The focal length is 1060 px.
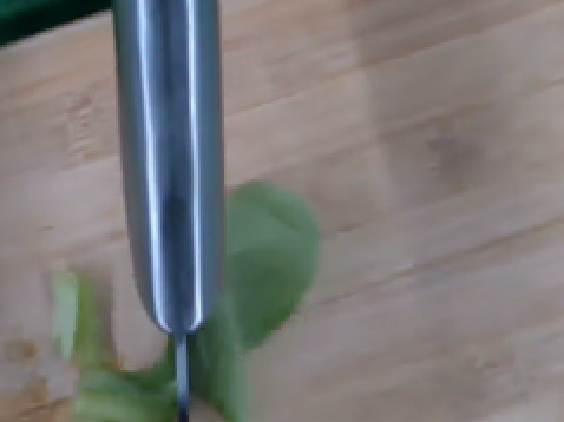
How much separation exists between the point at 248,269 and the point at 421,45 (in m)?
0.078

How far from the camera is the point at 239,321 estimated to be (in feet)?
0.962

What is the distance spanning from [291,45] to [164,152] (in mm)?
136

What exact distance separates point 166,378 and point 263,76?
0.287ft

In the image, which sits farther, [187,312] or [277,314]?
[277,314]

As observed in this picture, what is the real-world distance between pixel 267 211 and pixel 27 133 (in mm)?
70

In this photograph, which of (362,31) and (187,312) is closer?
(187,312)

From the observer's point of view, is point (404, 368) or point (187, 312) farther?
point (404, 368)

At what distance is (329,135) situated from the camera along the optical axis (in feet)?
0.967

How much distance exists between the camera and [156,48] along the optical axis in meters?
0.160

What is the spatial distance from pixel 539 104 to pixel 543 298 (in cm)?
5.3

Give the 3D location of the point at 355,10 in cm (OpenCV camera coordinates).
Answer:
(2.0, -5.5, 29.4)

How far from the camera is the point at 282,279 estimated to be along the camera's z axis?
0.294 m

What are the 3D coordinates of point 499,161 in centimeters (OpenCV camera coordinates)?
(5.9, -1.4, 29.8)

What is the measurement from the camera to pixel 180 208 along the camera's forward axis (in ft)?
0.547

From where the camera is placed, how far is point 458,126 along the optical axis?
297 mm

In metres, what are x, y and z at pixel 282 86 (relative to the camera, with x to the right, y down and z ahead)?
(0.000, -0.035, 0.293)

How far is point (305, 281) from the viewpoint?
29.4cm

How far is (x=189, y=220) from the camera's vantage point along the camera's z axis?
0.550 feet

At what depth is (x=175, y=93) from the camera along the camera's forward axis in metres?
0.162

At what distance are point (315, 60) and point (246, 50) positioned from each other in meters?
0.019
